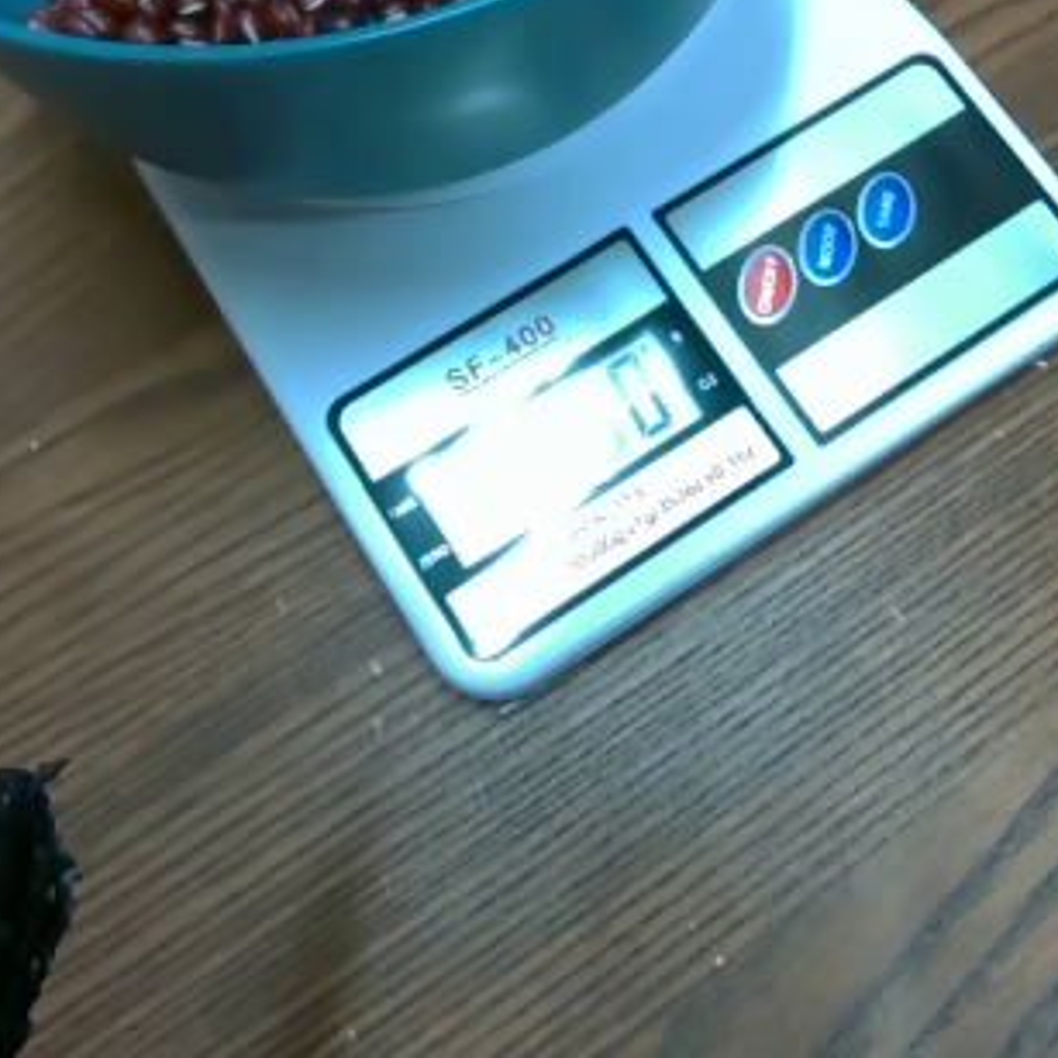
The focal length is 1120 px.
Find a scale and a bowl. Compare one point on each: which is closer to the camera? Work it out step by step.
Scale: at (594, 349), depth ≈ 21.0 cm
Bowl: at (387, 108), depth ≈ 15.2 cm
Comparison: 15.2 < 21.0
Closer: bowl
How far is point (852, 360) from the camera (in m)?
0.21
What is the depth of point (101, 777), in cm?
20.5
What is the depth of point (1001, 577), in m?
0.21
